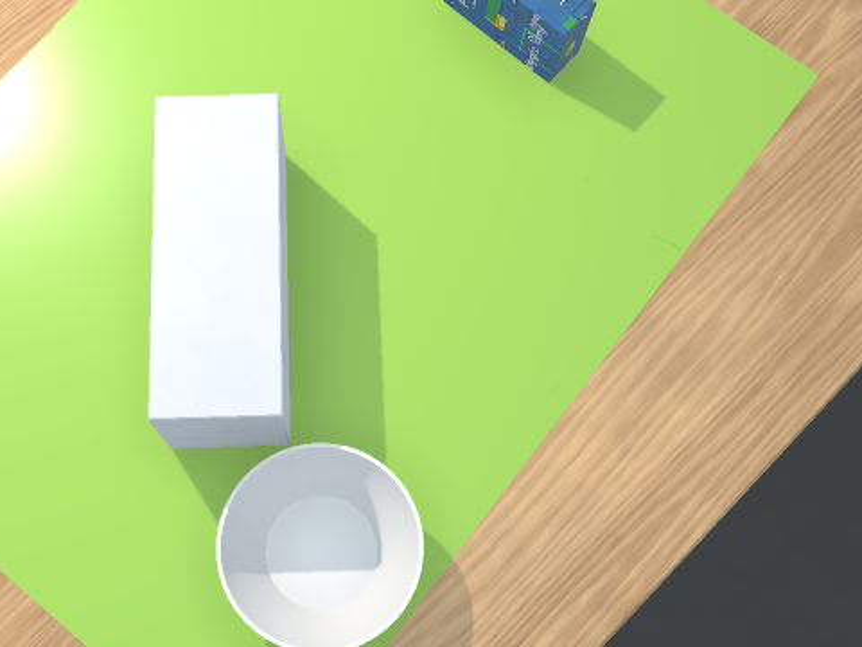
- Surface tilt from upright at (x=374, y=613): 33 degrees
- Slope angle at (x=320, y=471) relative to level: 54 degrees
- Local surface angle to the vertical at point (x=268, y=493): 36 degrees
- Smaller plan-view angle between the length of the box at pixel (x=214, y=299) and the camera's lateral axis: 87 degrees
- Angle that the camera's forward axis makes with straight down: 18 degrees
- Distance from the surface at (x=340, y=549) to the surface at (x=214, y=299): 15 cm
